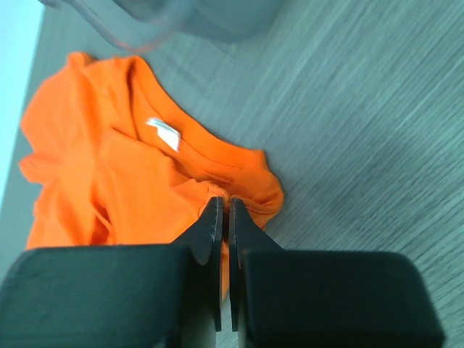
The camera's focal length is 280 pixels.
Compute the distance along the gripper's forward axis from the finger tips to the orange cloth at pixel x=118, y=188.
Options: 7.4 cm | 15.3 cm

7.4 cm

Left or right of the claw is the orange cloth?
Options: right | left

left

